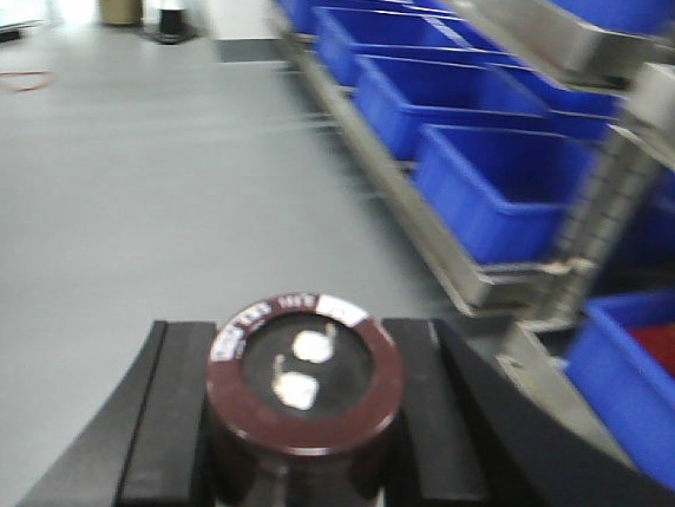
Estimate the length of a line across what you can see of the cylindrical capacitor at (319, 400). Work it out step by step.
True span: about 2.8 cm
Opposite edges: (209, 400), (400, 400)
Span in pixels = 400 - 209 = 191 px
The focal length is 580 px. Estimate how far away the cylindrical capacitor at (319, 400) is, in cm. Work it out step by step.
Depth = focal length * true span / span in pixels = 580 * 2.8 / 191 = 8.5 cm
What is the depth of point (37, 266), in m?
1.597
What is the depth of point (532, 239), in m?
1.323
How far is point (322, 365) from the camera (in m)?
0.091
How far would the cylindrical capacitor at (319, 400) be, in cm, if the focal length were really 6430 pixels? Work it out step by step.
Depth = focal length * true span / span in pixels = 6430 * 2.8 / 191 = 94.3 cm
